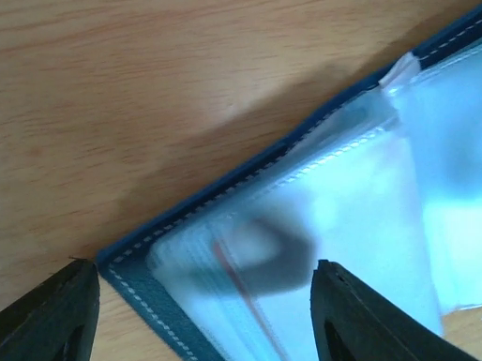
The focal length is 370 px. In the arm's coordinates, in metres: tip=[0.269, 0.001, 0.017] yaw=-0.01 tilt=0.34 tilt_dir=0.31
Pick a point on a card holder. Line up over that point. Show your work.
Card holder: at (125, 265)
Going straight down, the gripper lands at: (203, 278)
Error right in the image ≈ -0.020 m
Error up in the image ≈ 0.003 m
Image right, in the arm's axes = (cos(yaw), sin(yaw)) = (cos(-0.01), sin(-0.01)) = (1.000, -0.010)
Image up, in the arm's axes = (-sin(yaw), cos(yaw)) = (0.010, 1.000)
Move = error right × image right + error up × image up = -0.020 × (1.000, -0.010) + 0.003 × (0.010, 1.000) = (-0.020, 0.003) m
New position = tip + move = (0.269, 0.001) + (-0.020, 0.003) = (0.249, 0.004) m
Length of the move = √((-0.020)² + 0.003²) = 0.02022 m
Lined up before the move (within 0.02 m)? 0.02022 ≥ 0.02, so no
